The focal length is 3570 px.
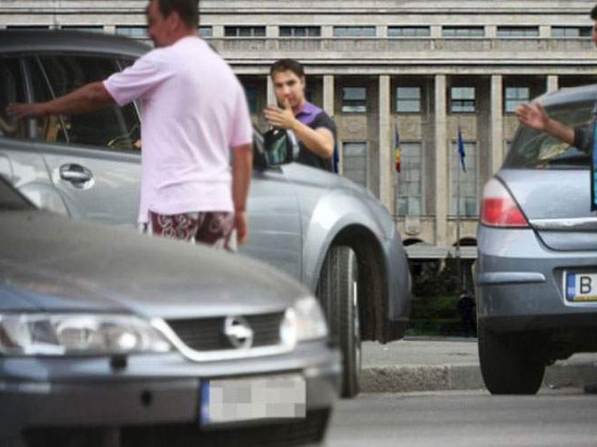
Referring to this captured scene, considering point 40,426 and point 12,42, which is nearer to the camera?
point 40,426

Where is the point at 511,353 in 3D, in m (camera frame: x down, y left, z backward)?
(0.71, -1.15, -19.33)

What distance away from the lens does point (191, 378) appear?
8.91 meters

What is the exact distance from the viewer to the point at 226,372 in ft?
29.7

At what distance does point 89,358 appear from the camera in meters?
8.80

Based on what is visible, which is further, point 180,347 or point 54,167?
point 54,167

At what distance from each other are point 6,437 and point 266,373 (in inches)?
29.6

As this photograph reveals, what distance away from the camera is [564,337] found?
18921mm

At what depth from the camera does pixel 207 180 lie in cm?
1220

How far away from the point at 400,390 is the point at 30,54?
333 inches

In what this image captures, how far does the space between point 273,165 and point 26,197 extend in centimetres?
386

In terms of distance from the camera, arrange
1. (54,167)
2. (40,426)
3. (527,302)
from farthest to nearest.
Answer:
(527,302) > (54,167) > (40,426)

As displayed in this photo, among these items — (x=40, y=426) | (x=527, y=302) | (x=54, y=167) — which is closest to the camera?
(x=40, y=426)

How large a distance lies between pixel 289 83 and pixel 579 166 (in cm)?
208

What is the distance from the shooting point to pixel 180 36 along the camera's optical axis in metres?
12.4

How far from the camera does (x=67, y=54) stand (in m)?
15.1

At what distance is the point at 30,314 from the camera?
894cm

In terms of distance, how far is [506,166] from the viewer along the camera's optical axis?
18577 mm

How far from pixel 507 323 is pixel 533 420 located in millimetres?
1706

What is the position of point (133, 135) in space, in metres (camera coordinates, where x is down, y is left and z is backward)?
(-0.38, 0.71, -15.33)

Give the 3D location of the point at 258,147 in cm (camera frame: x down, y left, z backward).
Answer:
(-32, 17, -1519)

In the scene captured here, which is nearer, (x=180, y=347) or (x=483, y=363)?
(x=180, y=347)

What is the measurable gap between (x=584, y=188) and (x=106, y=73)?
139 inches
